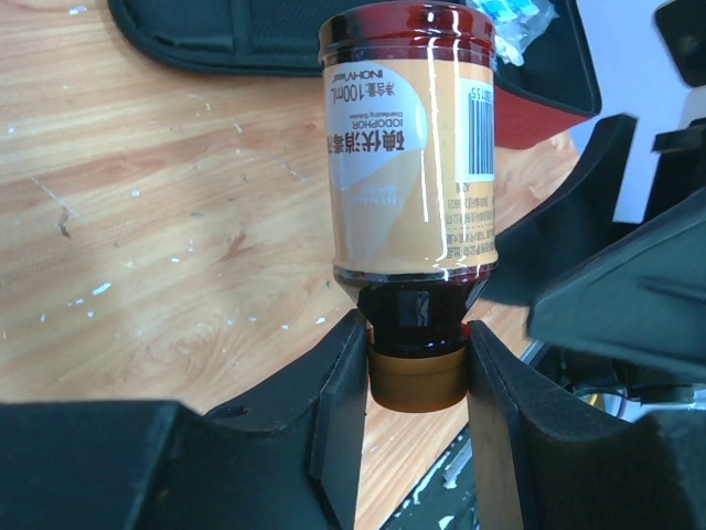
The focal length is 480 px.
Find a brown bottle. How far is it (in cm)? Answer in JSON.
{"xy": [406, 50], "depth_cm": 10.2}
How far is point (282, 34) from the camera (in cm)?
28.9
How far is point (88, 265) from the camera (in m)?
0.231
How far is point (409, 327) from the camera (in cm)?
11.6
